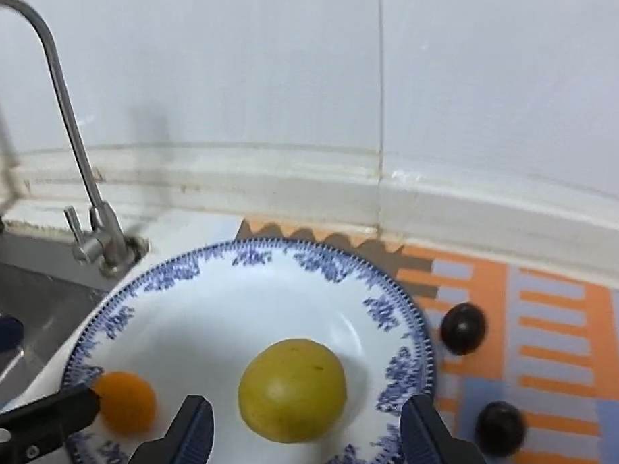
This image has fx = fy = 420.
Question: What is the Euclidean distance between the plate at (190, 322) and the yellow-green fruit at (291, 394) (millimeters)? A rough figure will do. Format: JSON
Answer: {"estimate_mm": 119}

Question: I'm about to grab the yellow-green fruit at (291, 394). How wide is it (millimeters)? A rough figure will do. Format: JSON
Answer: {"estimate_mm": 47}

